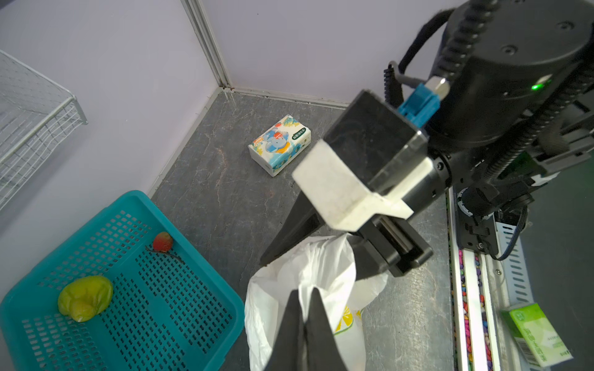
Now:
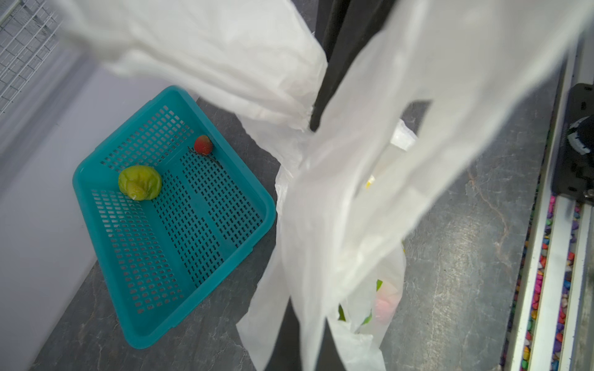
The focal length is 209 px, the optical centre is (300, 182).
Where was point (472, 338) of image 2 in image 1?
out of view
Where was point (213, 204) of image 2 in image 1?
[175, 306]
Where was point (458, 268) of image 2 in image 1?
[409, 328]
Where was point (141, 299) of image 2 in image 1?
out of view
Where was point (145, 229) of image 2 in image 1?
[91, 355]
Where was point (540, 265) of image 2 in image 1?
[465, 311]
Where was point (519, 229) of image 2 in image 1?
[445, 282]
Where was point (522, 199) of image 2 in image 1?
[441, 257]
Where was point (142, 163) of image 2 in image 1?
[89, 272]
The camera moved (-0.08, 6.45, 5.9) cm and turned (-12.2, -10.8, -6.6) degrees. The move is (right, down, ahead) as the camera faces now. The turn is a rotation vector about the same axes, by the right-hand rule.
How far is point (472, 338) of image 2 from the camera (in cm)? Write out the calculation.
In image 1: out of view, so can't triangulate
Depth ~ 29.3 cm
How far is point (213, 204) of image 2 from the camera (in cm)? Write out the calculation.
In image 1: (175, 306)
Lens distortion: small, but non-square pixels can throw off triangulation
Depth ~ 43.3 cm
